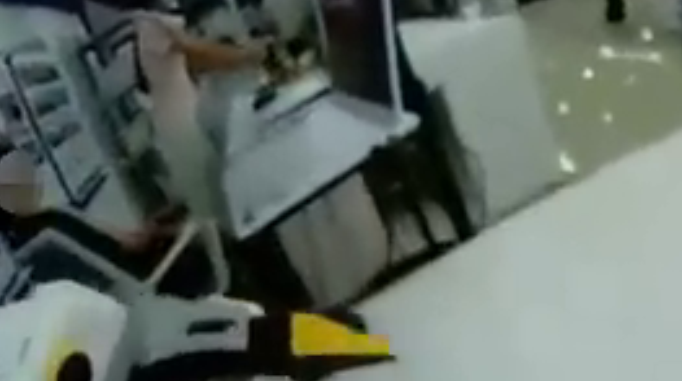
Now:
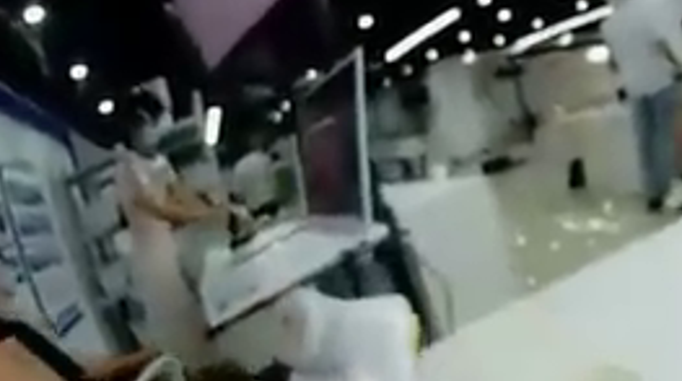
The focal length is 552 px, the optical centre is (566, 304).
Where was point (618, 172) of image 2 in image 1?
[658, 6]
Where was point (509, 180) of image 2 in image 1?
[545, 9]
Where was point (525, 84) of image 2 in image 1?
out of view
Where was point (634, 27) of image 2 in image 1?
out of view
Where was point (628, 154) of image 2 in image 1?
out of view
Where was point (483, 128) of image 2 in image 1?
out of view
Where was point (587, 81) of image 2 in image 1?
out of view
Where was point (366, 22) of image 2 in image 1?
out of view
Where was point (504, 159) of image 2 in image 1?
out of view
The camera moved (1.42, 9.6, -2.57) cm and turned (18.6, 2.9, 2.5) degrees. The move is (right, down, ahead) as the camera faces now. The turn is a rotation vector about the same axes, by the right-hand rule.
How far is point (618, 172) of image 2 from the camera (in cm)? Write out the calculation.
In image 1: (658, 6)
Lens distortion: too large to triangulate
Depth ≈ 463.1 cm
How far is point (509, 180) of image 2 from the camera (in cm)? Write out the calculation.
In image 1: (545, 9)
Lens distortion: too large to triangulate
Depth ≈ 538.7 cm
